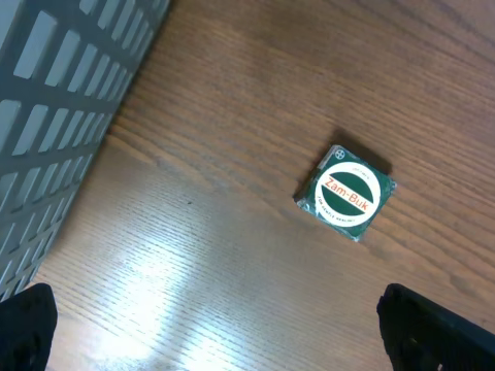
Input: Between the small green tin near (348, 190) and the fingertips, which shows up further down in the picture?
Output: the fingertips
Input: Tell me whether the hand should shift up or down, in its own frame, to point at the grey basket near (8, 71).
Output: up
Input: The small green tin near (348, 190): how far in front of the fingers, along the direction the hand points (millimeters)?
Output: 187 mm
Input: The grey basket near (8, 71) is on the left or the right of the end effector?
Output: left
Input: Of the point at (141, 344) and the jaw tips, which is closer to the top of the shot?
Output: the jaw tips
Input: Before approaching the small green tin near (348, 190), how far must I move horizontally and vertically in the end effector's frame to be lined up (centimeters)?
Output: right by 11.6 cm / down by 5.7 cm
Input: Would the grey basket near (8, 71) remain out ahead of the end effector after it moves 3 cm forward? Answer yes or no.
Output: yes
